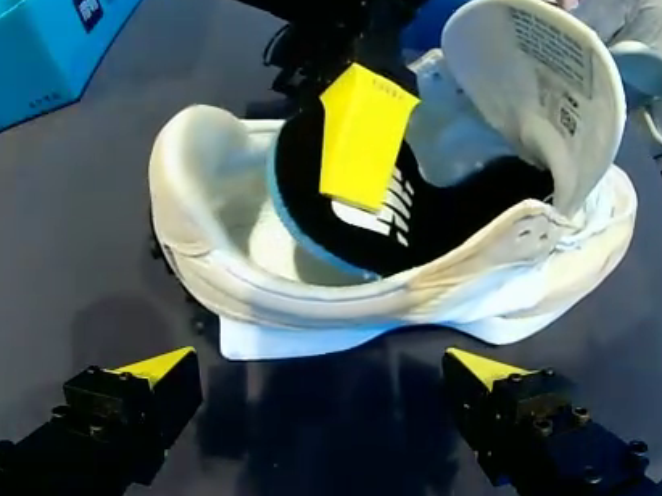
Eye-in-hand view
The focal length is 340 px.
Question: Please tell me the depth of the shoe at (295, 298) as seen from the camera. A rough figure will do.
Answer: Approximately 105 millimetres.

Question: If I'm looking through this camera, how far away is point (451, 425)? A rough figure will do.
Answer: Approximately 162 millimetres.

Question: Which object has the greater depth, point (355, 303) or point (136, 285)?
Answer: Point (136, 285).

Question: Quick check: how far is the shoe at (295, 298) from point (116, 157)? A rough figure will do.
Answer: Best guess: 229 millimetres.

